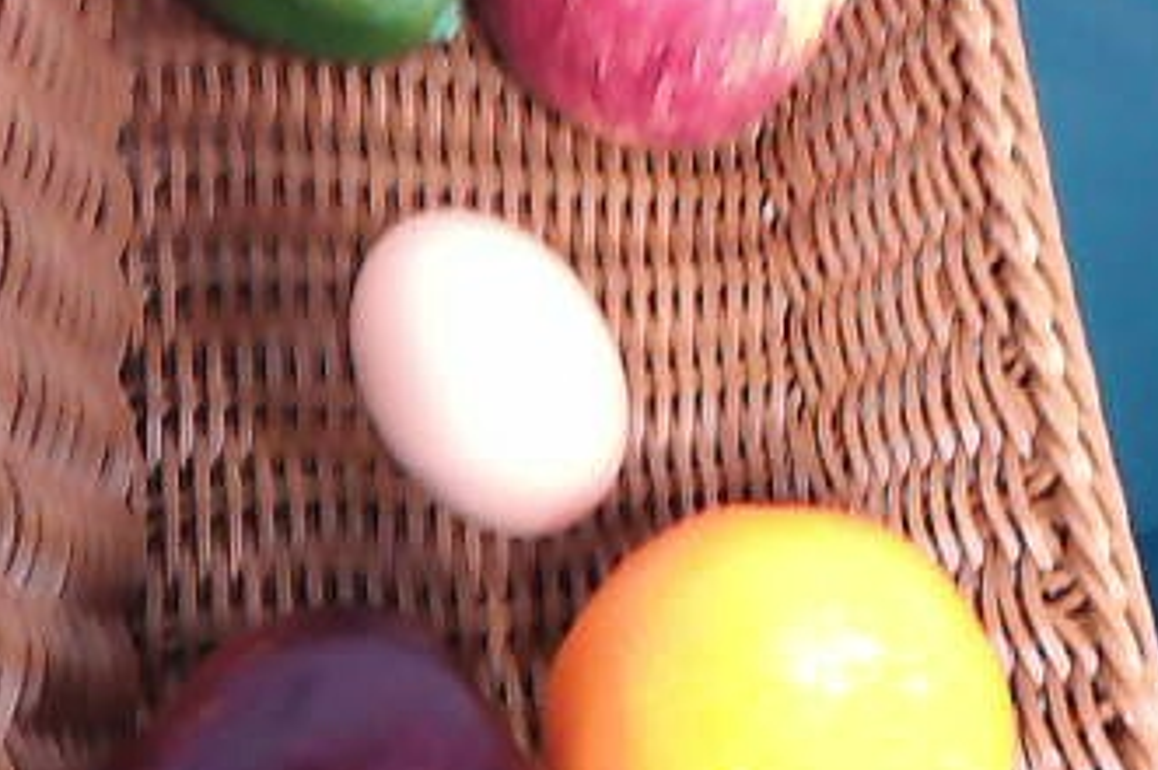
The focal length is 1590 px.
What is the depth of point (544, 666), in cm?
29.5
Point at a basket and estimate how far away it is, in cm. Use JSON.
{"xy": [131, 201], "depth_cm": 29.0}
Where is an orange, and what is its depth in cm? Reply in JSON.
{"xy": [778, 691], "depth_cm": 24.3}
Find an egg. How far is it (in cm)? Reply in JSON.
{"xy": [488, 372], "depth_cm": 26.4}
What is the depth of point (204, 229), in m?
0.295
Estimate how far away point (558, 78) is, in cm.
29.9
